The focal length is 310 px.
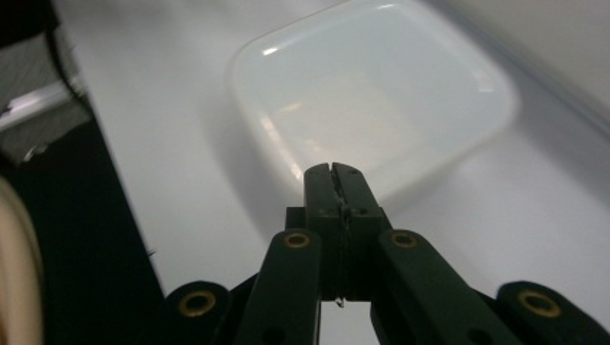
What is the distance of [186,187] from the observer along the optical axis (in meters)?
0.20

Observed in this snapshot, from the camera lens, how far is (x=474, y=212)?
193 millimetres

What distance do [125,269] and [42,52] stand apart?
1.31 meters

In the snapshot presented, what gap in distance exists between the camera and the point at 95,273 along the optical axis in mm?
254

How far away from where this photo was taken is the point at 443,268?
62 mm

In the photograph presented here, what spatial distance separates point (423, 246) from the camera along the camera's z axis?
0.07 m

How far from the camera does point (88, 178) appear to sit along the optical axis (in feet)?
0.98

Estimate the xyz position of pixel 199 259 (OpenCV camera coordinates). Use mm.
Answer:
(-62, 52, 184)

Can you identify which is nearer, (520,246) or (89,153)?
(520,246)

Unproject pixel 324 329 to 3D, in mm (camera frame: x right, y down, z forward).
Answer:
(11, 85, 167)

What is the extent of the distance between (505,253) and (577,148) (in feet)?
0.32

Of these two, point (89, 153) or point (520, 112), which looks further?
point (89, 153)

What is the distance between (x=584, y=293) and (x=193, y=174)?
0.787 feet

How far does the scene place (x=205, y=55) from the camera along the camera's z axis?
0.26m

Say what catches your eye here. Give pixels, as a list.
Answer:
- box (374, 101)

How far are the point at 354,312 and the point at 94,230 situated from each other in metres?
0.24

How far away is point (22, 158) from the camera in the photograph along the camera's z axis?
1.094 feet

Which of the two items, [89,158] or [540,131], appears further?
[89,158]
